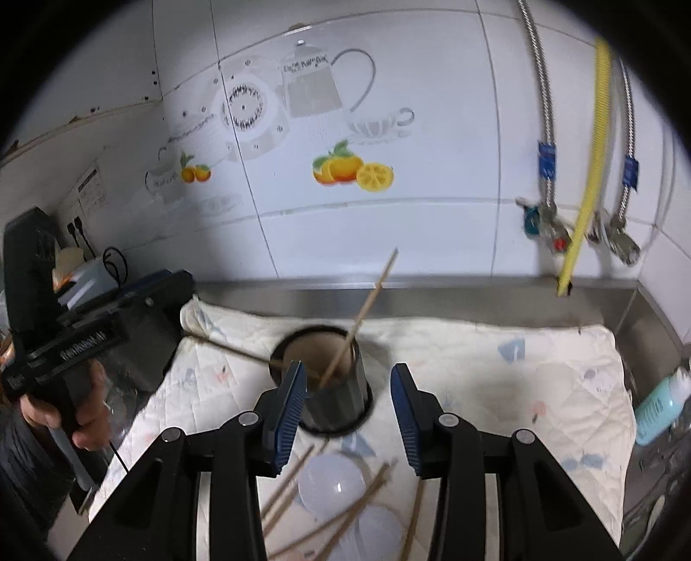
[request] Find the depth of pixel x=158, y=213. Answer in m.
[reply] 0.392 m
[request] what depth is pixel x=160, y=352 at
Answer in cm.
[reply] 42.7 cm
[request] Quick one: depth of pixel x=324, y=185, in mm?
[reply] 316 mm
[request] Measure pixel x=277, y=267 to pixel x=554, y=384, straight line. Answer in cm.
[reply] 46.3 cm
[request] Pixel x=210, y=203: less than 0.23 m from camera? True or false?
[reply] false
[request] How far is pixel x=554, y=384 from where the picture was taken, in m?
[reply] 0.278 m
